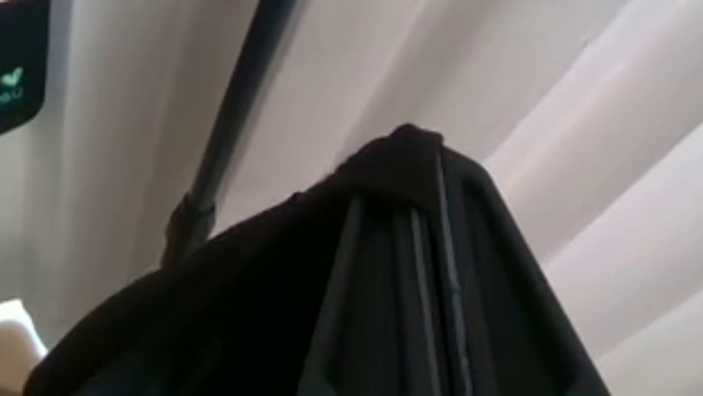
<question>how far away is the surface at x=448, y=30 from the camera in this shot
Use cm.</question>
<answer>Roughly 64.4 centimeters from the viewpoint.</answer>
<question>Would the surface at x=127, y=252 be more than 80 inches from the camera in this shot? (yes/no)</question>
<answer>No</answer>
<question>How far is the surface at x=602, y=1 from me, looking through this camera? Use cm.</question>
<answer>It's about 58.1 centimeters away.</answer>
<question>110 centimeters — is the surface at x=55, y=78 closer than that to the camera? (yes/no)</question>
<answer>Yes</answer>
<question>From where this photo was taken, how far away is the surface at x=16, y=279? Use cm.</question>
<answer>It's roughly 117.3 centimeters from the lens.</answer>
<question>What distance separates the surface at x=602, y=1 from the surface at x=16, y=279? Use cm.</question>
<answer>That's roughly 98.9 centimeters.</answer>
